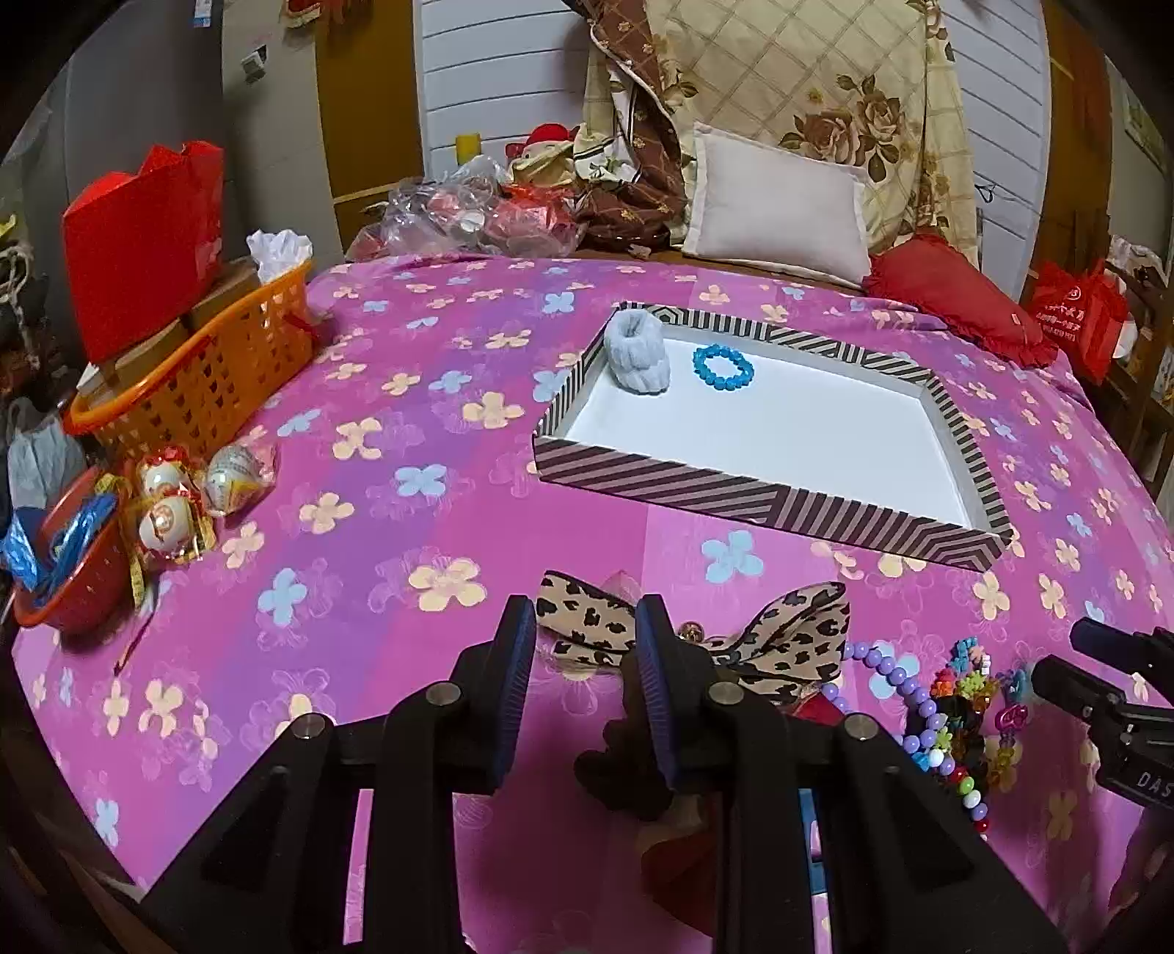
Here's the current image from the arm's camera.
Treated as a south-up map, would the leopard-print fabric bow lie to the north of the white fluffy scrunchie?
yes

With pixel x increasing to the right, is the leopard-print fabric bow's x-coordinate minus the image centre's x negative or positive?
positive

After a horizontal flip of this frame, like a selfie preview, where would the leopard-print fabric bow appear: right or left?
left

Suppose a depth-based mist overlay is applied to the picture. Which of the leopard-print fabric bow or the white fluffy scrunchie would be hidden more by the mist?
the white fluffy scrunchie

